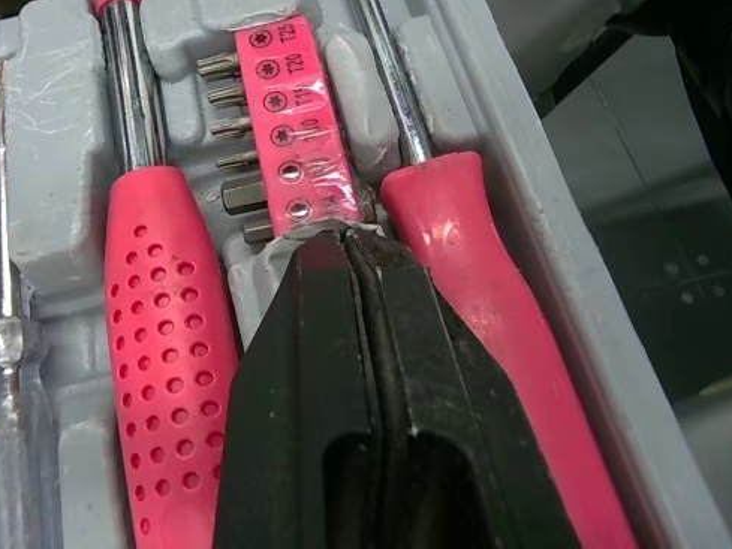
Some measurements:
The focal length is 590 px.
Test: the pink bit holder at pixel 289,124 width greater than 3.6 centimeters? No
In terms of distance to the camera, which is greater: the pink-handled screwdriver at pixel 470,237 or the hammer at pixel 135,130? The hammer is more distant.
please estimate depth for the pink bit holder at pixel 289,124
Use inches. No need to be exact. About 4 inches from the camera.
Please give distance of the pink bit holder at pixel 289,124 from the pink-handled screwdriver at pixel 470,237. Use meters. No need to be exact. Estimated: 0.04 meters.
